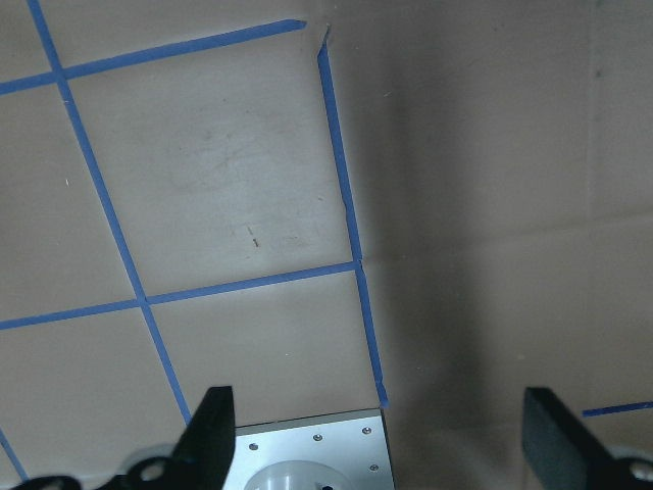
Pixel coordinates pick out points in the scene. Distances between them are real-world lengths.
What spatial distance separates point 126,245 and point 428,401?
388mm

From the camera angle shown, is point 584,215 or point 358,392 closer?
point 584,215

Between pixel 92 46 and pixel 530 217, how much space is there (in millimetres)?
447

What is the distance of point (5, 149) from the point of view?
0.461 metres

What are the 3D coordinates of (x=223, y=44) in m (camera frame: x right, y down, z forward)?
(-0.099, -0.178, 0.425)

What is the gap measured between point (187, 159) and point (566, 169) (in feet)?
1.218

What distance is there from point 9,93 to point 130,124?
11.2cm

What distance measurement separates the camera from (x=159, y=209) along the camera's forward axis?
48.4cm

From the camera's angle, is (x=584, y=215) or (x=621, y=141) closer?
(x=621, y=141)

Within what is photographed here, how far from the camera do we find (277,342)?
544 millimetres

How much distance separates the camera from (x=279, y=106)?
445mm

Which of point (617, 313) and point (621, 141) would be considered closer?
point (621, 141)

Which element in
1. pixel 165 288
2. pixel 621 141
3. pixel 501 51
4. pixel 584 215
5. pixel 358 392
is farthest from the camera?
pixel 358 392

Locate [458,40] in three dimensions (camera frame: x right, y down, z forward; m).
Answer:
(0.110, -0.181, 0.423)

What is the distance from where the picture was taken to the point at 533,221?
48.7cm

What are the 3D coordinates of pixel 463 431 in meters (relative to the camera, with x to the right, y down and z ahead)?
(0.160, 0.232, 0.592)

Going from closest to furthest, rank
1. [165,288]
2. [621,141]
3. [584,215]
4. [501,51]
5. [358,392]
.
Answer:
1. [501,51]
2. [621,141]
3. [584,215]
4. [165,288]
5. [358,392]

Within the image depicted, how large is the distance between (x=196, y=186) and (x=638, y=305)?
491mm

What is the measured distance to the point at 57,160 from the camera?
1.528 ft

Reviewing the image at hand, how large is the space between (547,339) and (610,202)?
166mm

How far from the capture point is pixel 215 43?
0.425 m

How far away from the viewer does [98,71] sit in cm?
43.4

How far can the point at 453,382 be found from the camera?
1.851 ft
